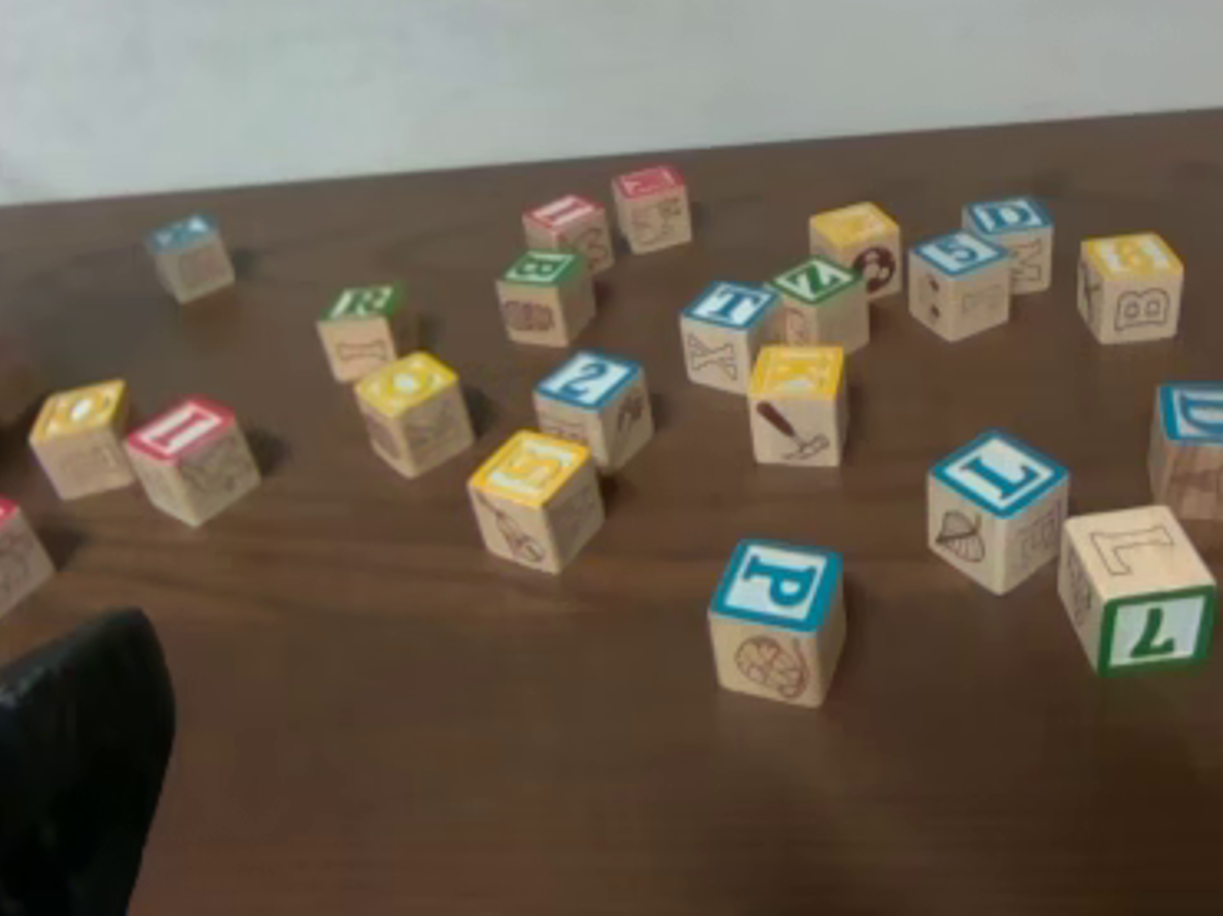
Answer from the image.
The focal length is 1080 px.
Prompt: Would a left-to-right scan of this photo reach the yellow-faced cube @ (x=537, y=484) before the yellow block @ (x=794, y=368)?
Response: yes

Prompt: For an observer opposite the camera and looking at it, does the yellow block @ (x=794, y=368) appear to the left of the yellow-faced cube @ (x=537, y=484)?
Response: yes

